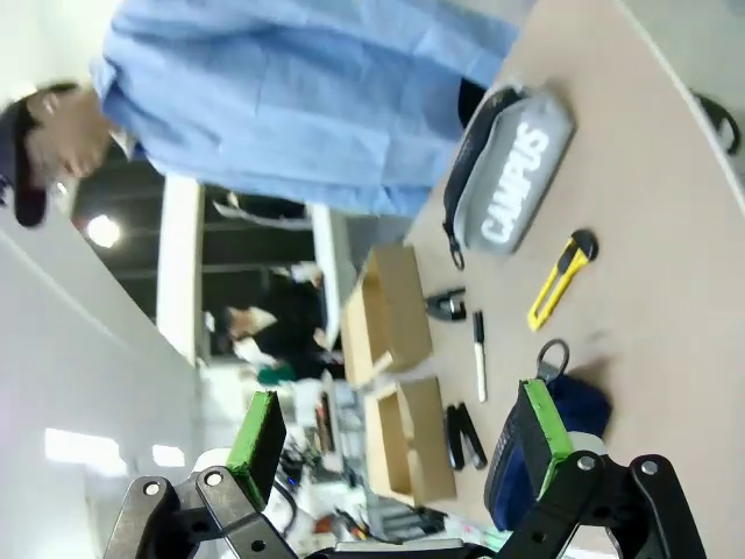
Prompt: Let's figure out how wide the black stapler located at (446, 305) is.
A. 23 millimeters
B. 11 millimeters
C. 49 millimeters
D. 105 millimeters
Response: C

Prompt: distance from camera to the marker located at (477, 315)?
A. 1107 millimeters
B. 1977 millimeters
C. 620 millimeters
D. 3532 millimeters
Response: C

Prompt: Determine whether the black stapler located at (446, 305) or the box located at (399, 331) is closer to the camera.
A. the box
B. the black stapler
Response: B

